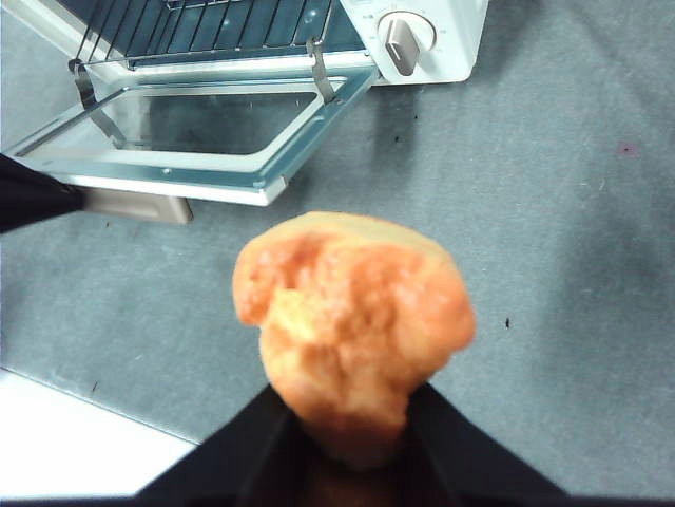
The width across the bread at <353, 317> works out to 4.3 centimeters.
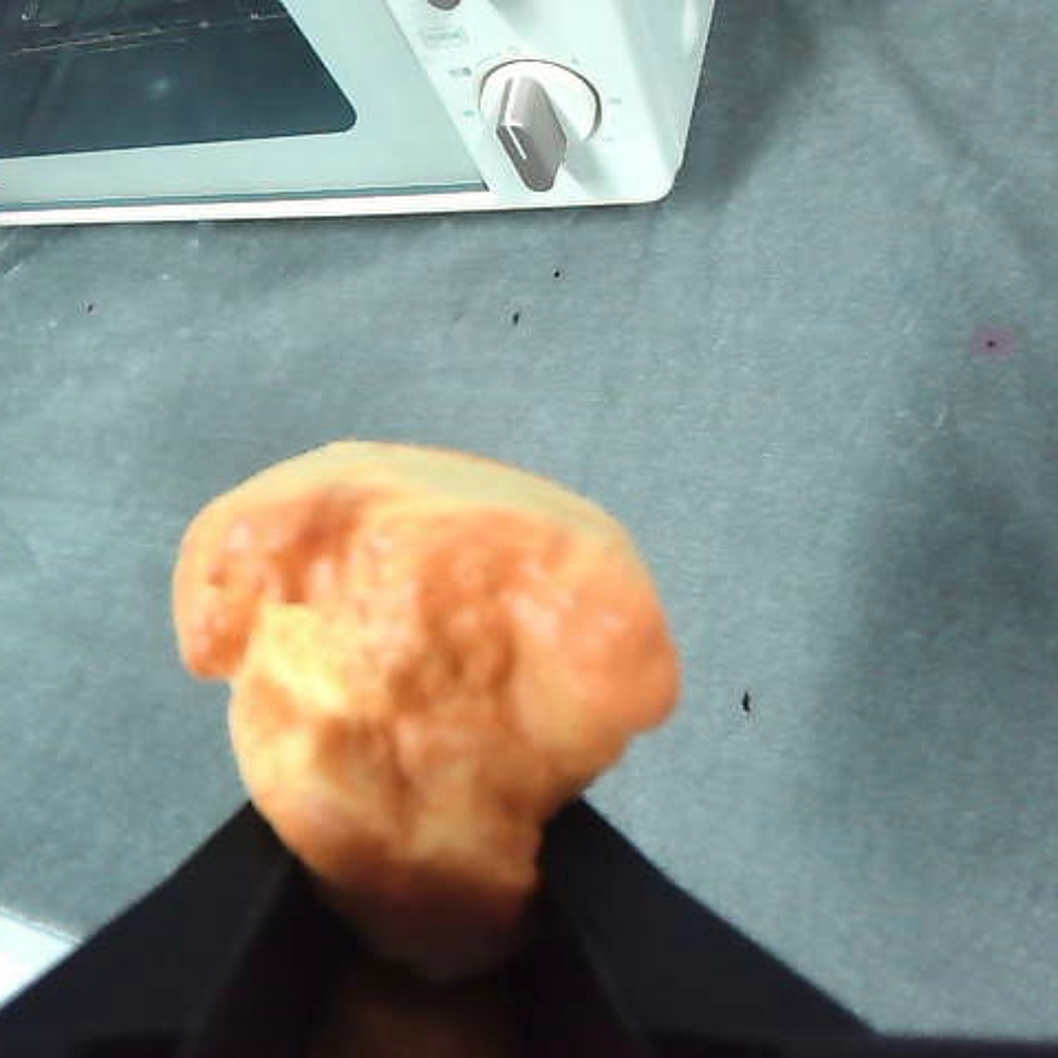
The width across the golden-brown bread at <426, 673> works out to 4.3 centimeters.
